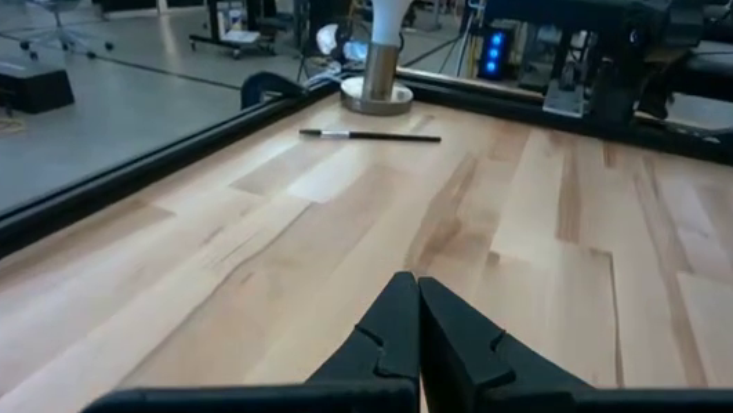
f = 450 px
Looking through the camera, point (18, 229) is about 29 centimeters away.
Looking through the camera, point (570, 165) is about 48 centimeters away.
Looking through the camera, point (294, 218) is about 34 centimeters away.
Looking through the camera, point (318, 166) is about 43 centimeters away.
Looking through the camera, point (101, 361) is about 22 centimeters away.
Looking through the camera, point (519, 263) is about 31 centimeters away.
